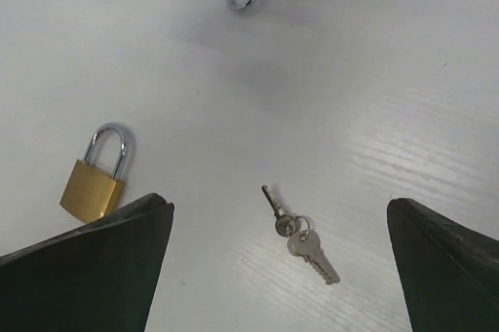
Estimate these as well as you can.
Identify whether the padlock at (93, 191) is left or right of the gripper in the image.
left

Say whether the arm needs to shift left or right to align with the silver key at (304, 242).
right

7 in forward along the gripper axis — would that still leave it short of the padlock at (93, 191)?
no

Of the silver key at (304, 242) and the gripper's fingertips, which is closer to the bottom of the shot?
the silver key at (304, 242)

